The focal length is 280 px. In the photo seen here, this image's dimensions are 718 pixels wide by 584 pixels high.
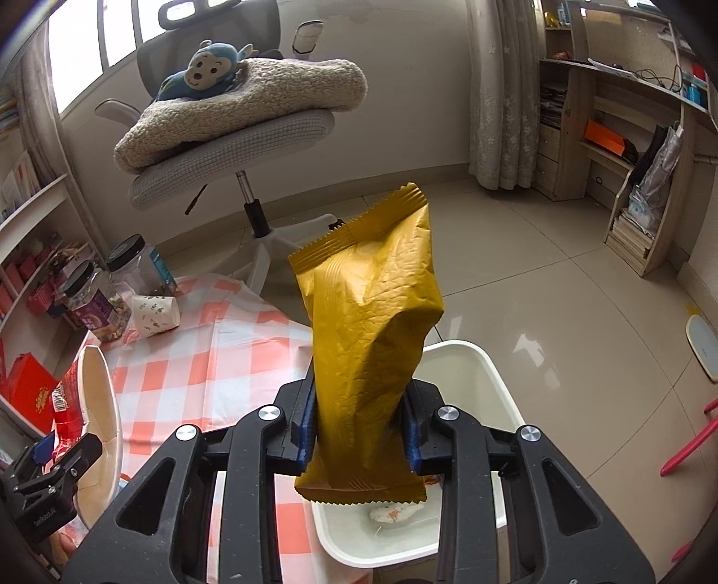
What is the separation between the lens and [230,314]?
1.386 feet

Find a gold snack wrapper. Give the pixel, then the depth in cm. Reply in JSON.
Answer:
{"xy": [372, 332], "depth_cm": 7.7}

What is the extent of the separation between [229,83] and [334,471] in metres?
0.705

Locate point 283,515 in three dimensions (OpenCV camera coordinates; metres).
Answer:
(-0.074, 0.217, 0.198)

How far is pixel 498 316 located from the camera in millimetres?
664

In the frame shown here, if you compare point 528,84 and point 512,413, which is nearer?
point 512,413

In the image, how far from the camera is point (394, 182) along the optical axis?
126.8 centimetres

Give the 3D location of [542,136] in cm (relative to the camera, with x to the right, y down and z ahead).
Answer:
(85.8, -73.5, 93.0)

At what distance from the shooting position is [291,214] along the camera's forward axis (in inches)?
50.05

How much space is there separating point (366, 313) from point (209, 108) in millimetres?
520

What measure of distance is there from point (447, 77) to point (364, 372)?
1411 mm

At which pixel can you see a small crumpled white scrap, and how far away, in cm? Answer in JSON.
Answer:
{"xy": [395, 512], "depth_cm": 35.0}

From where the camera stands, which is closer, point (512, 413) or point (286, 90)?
point (512, 413)

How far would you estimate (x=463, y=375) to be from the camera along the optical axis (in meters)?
0.325

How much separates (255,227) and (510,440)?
2.747 feet

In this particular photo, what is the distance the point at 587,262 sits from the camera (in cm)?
73.8

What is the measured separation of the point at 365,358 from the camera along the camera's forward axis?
0.252 feet

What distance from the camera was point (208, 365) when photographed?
34.3 centimetres

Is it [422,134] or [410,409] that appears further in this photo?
[422,134]

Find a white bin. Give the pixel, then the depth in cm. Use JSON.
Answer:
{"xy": [475, 395], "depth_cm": 32.2}
